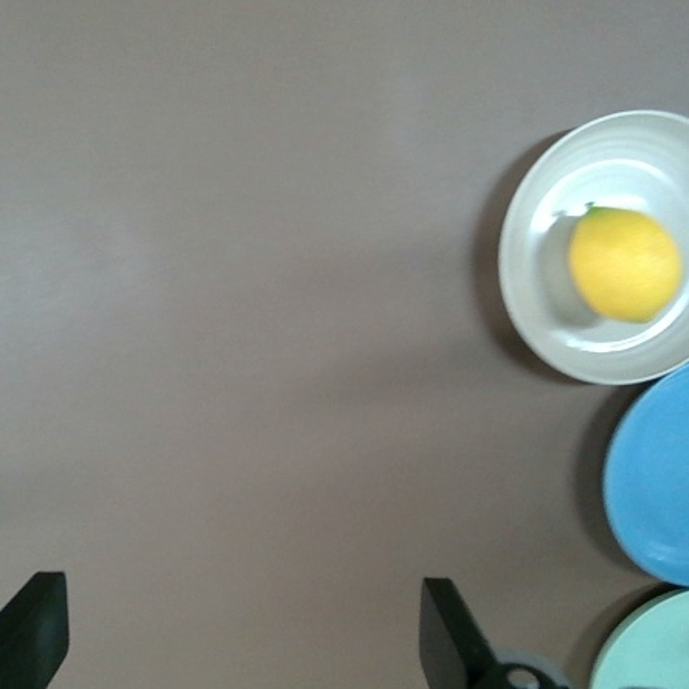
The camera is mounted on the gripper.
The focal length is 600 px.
- fingertips to the lemon near column 624, row 259 (centimetres; use signs: + is left and down and forward): (-24.2, -12.2, +25.3)
